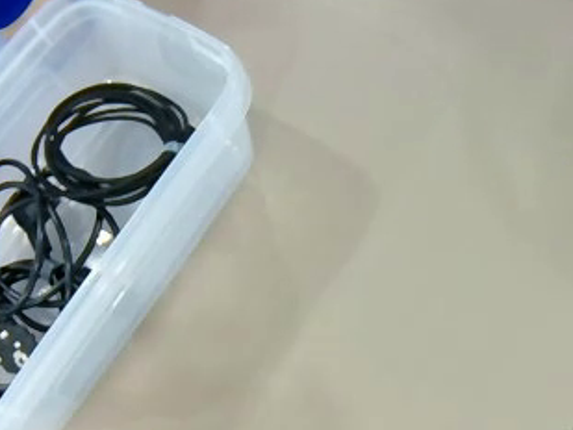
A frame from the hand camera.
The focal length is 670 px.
Operator: If I'm looking through this camera, how far away is the point at (247, 197)?
Robot: 0.536 meters
Operator: Find the depth of the point at (503, 112).
Robot: 0.520 meters
Operator: The point at (140, 354) — depth?
Robot: 0.505 meters
Operator: Find the distance between the point at (25, 306) and the camera.
Robot: 0.474 meters
Operator: What's the range from the camera to the point at (256, 308)?
Robot: 0.499 meters
Operator: What's the length of the vector from the point at (314, 395) to the point at (25, 306)?
Robot: 0.224 meters
Operator: How far away from the viewer does the point at (314, 395) sit?
Robot: 0.464 meters
